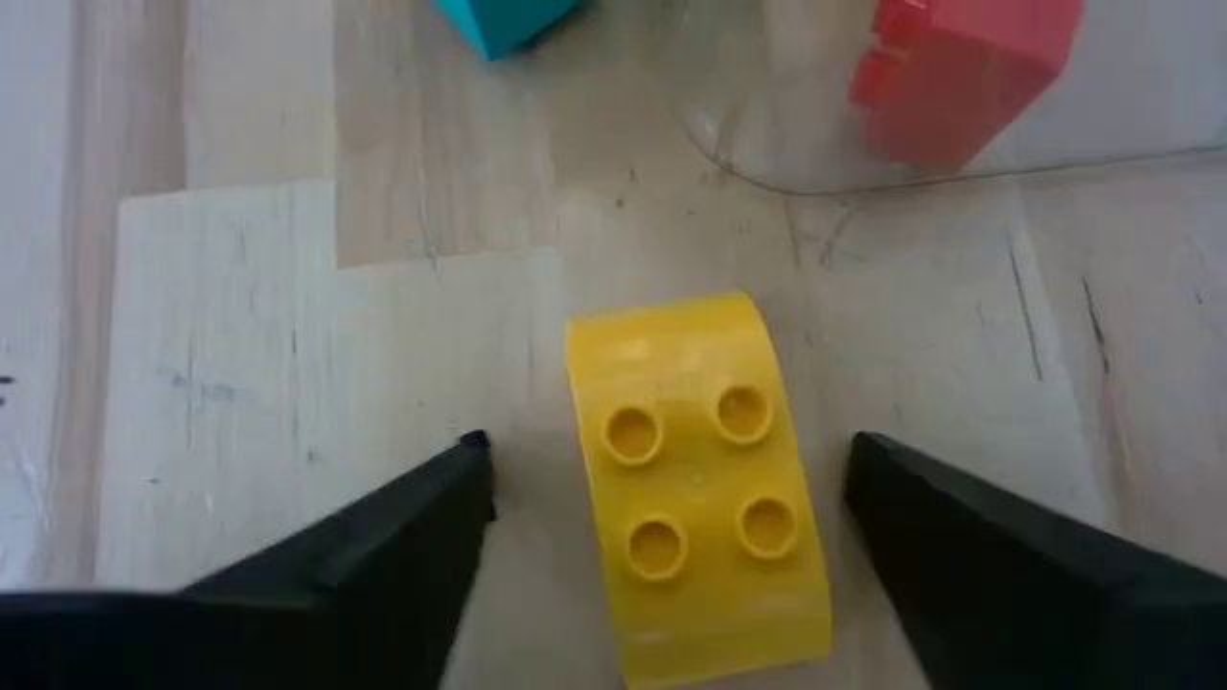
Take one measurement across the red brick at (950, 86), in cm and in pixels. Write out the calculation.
Real size ~ 3.4 cm
Edge pixels: (852, 86), (1049, 86)
Size in pixels = 1049 - 852 = 197 px
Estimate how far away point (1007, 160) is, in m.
0.117
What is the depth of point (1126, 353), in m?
0.109
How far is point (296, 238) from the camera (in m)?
0.119
